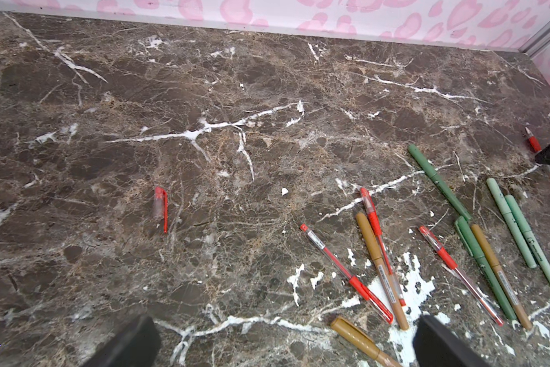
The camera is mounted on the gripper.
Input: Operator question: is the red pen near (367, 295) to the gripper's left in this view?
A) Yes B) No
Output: B
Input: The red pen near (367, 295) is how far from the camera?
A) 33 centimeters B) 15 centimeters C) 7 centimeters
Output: A
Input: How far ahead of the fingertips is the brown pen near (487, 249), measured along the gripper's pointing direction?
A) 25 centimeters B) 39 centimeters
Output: A
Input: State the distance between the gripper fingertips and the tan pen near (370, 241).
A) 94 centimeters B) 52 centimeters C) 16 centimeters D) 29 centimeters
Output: D
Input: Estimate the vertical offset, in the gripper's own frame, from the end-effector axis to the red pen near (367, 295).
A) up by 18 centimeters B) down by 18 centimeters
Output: B
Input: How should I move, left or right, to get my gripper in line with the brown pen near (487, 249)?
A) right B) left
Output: A
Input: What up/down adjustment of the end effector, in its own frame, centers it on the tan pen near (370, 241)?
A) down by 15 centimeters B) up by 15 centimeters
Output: A
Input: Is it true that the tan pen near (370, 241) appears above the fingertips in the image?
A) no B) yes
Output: B
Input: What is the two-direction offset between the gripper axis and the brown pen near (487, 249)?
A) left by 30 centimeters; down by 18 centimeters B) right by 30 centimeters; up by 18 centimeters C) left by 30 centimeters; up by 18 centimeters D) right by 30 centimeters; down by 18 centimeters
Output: D
